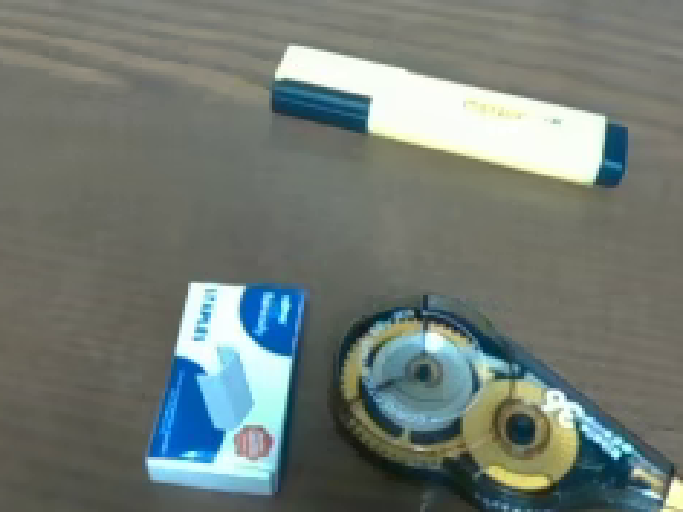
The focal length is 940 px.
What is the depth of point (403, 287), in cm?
27.2
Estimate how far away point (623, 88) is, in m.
0.338
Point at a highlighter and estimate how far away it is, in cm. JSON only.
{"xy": [536, 137], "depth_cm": 30.1}
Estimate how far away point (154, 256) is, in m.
0.275
